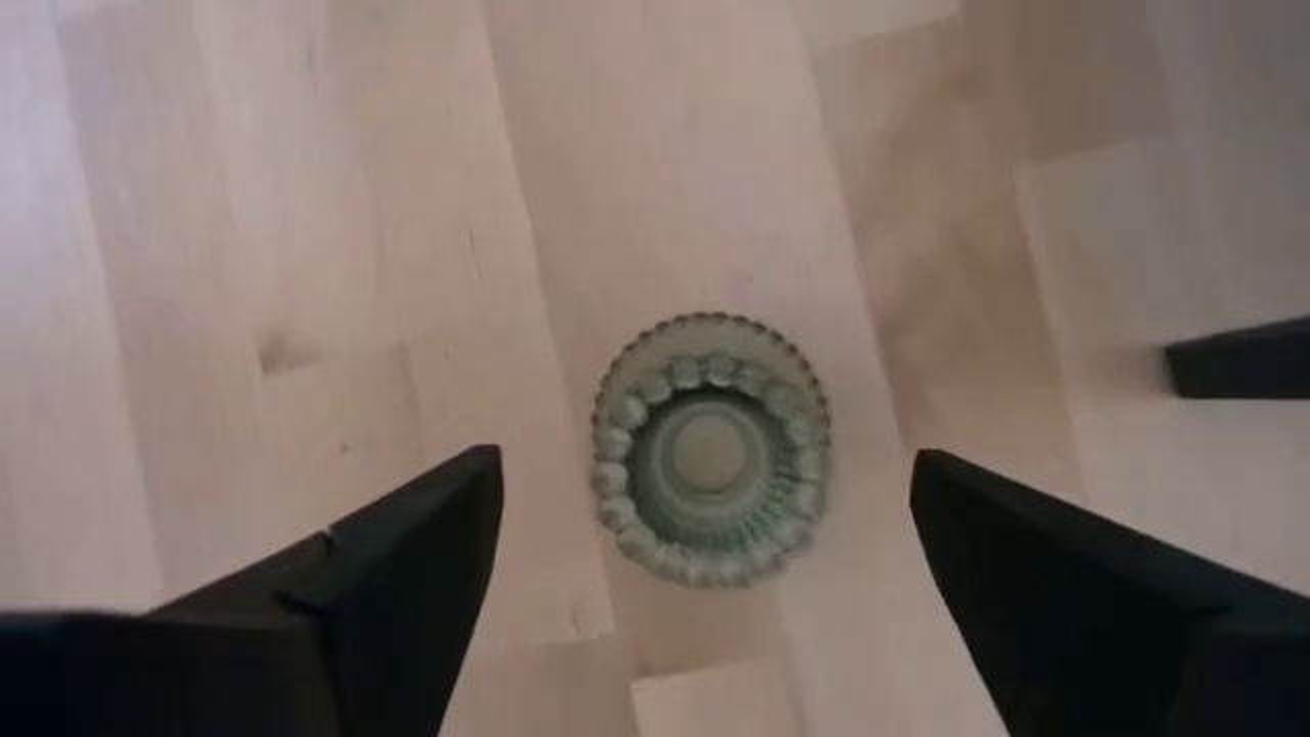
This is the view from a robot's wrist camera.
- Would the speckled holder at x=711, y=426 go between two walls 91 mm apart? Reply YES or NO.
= YES
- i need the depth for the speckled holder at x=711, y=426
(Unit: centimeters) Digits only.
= 19.0
